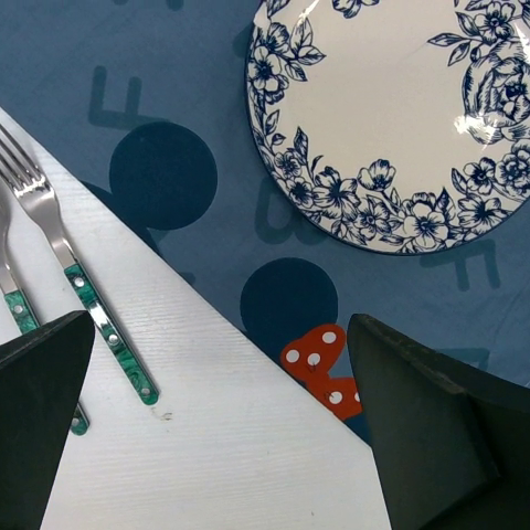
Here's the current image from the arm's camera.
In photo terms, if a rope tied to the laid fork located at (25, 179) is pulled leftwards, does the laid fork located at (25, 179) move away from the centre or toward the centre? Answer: away from the centre
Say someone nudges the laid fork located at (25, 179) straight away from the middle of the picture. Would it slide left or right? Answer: left
